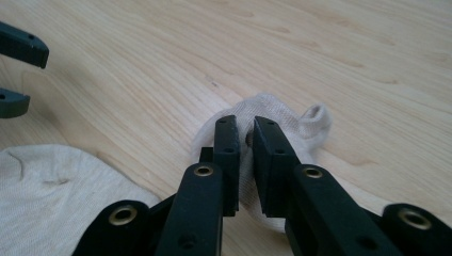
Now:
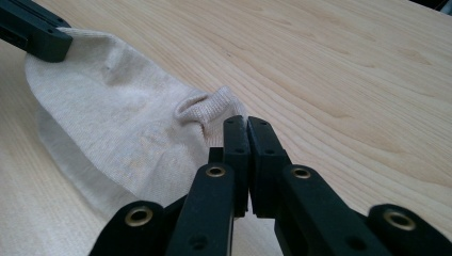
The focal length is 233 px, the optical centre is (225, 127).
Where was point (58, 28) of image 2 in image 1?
moved
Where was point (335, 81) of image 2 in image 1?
[349, 109]
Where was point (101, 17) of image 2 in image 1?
[60, 46]
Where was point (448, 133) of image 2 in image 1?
out of view
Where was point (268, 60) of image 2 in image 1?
[263, 86]
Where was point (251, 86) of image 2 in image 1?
hidden
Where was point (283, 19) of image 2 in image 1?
[279, 26]
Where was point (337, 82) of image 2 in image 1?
[352, 111]
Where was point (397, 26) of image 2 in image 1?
[418, 20]
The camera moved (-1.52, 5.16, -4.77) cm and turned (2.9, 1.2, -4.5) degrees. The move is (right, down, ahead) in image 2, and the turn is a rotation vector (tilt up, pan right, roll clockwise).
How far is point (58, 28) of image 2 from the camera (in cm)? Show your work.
Match in image 1: it moved, so can't triangulate
Estimated depth ≈ 14.0 cm
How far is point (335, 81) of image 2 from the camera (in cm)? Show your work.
Match in image 1: (349, 109)
Lens distortion: small
Corrected for the turn = (349, 109) rotated by (-2.9, -1.2, 4.5) degrees = (343, 130)
Disparity in y = 130 − 81 = 49 px
Pixels from centre = 130 − 127 = 3 px
Depth = (focal length × move down − pixels from centre × move ahead) / disparity = (233 × 5.16 − 3 × (-4.77)) / 49 = (1202.28 − (-14.31)) / 49 = 1216.59 / 49 = 24.8 cm
